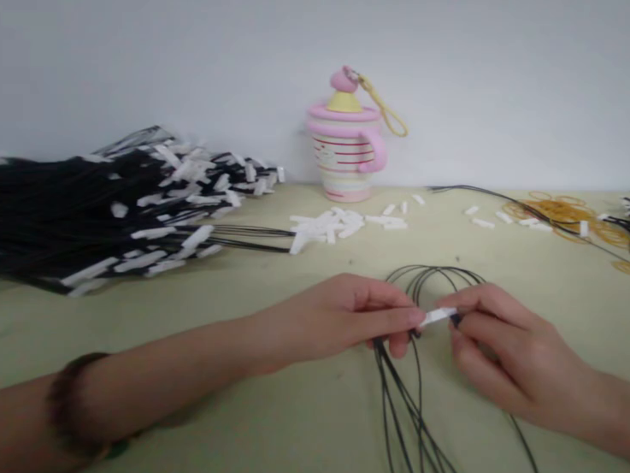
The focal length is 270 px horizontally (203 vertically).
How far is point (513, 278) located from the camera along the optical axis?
0.248 metres

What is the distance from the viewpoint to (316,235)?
0.344 metres

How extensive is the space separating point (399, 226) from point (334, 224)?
0.084 m

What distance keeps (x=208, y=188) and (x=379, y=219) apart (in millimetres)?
233

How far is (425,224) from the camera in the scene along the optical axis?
13.68 inches

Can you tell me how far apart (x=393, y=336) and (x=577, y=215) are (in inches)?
15.73

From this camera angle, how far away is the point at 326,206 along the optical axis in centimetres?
40.6

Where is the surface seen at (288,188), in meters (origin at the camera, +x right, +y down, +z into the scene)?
(-0.043, -0.104, 0.478)

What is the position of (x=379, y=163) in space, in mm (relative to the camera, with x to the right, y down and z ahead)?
(71, -114, 310)

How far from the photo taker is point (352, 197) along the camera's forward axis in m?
0.408

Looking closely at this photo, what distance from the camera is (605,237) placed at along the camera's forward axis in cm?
27.6

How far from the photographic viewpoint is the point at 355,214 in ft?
1.245

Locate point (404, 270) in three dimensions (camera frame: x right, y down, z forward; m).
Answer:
(0.091, 0.050, 0.283)

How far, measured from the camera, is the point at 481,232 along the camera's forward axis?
1.040 feet

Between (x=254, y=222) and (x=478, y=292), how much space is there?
0.288 m

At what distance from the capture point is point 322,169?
15.01 inches

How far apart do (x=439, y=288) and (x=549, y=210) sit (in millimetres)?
290
